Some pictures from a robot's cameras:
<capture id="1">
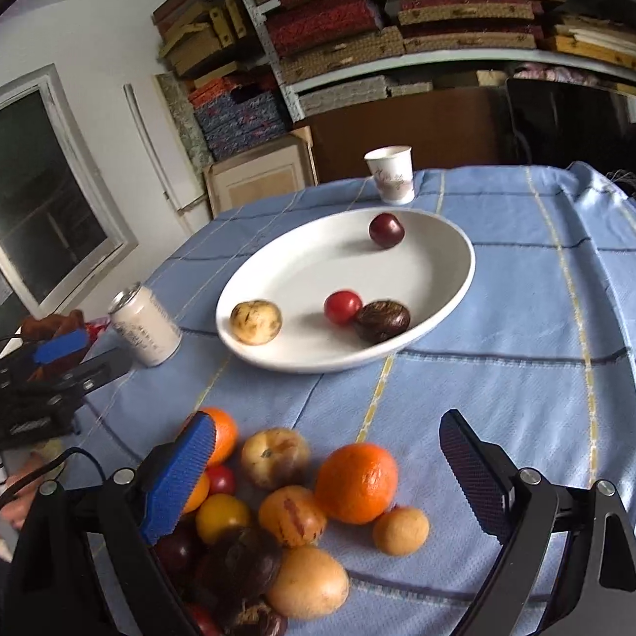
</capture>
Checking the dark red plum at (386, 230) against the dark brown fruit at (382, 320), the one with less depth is the dark brown fruit.
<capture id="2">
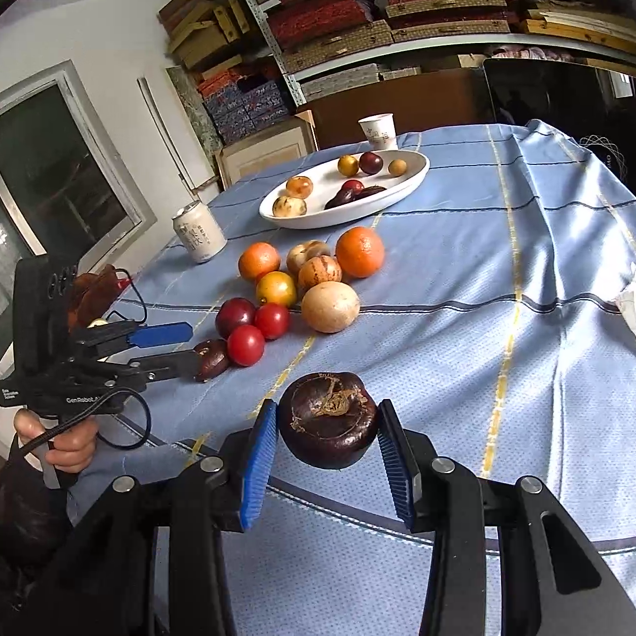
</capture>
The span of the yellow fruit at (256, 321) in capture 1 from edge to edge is 0.05 meters.
